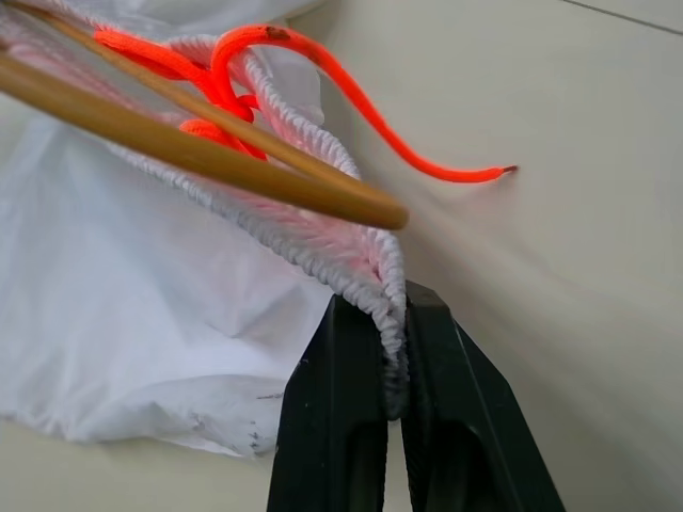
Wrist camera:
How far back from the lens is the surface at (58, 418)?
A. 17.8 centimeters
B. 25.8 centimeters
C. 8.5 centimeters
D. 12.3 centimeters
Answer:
A. 17.8 centimeters
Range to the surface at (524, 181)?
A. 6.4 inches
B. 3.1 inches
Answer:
A. 6.4 inches
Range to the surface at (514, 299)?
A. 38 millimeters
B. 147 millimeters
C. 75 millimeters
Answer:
B. 147 millimeters
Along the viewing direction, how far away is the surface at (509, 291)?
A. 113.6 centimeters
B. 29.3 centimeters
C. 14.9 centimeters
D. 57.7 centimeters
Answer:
C. 14.9 centimeters
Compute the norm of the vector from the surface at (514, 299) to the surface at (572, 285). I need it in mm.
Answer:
19 millimeters
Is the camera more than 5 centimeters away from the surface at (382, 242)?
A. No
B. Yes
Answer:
B. Yes
